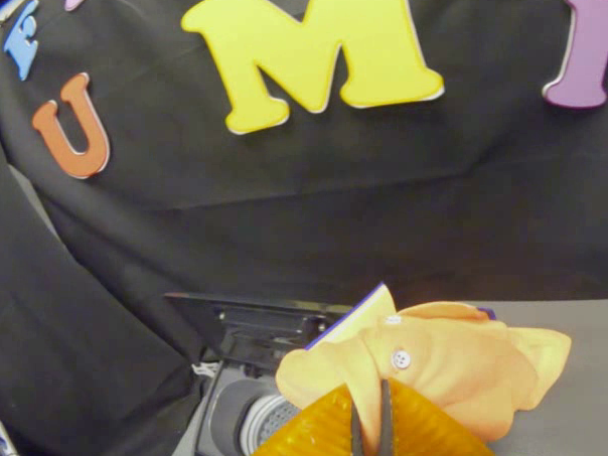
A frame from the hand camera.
1. Need to know if the point at 146,311 is further from the camera than the washing machine located at 246,391.
yes
2. Estimate the camera's range to the point at 559,99. Give it in centimeters. Answer in a sentence.
The distance between the lens and the point at 559,99 is 37.0 cm.
3. depth of the point at 535,54
Give it in centimeters. Answer in a sentence.
The camera is separated from the point at 535,54 by 33.0 cm.
4. Could you estimate how far the point at 213,364 is from the camera (centimeters)? Tell me briefly.
The point at 213,364 sits 134.6 cm from the camera.
5. Could you estimate how far the point at 151,236 is from the camera (centimeters)? Tell me briefly.
The point at 151,236 sits 88.6 cm from the camera.
6. what's the real distance the washing machine located at 246,391 to the point at 396,155
Give it in centimeters. Answer in a sentence.
The vector from the washing machine located at 246,391 to the point at 396,155 has a length of 57.2 cm.
7. What is the distance between the camera and the point at 568,206 (centimeters)? Answer in a sentence.
The range from the camera to the point at 568,206 is 51.7 cm.
